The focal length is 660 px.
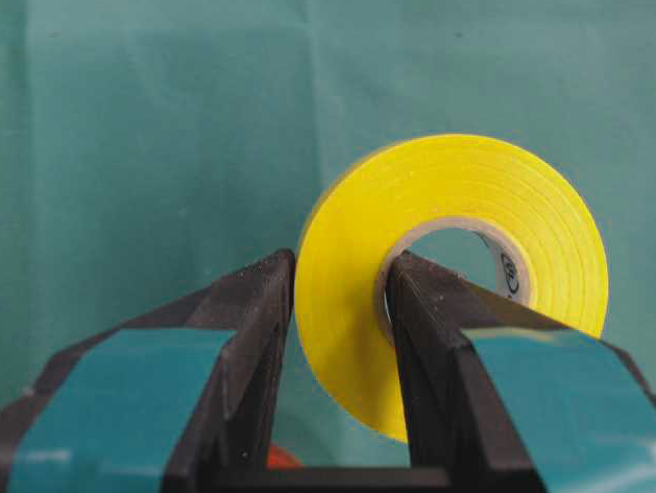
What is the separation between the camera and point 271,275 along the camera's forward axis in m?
0.136

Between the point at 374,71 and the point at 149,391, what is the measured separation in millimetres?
192

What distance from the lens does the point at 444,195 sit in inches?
5.62

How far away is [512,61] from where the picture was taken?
25.8 centimetres

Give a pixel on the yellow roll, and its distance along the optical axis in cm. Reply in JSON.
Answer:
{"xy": [344, 267], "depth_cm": 14.4}

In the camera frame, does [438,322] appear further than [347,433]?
No

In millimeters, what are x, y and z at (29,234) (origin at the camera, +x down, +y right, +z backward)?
(-4, -105, -232)

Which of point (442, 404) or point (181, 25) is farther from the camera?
point (181, 25)

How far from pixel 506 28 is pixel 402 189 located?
0.148 meters

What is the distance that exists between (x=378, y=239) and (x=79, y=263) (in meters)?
0.133

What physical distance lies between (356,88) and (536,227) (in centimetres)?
12.5

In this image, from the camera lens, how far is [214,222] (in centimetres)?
24.0

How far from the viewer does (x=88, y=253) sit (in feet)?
0.767

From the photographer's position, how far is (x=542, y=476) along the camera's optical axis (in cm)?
7.0

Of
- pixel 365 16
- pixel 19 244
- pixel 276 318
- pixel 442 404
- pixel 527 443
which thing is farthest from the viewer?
pixel 365 16

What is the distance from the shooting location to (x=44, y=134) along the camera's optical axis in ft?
0.775

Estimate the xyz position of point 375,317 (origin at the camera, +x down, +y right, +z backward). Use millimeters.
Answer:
(16, 11, -146)

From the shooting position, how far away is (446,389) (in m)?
0.095
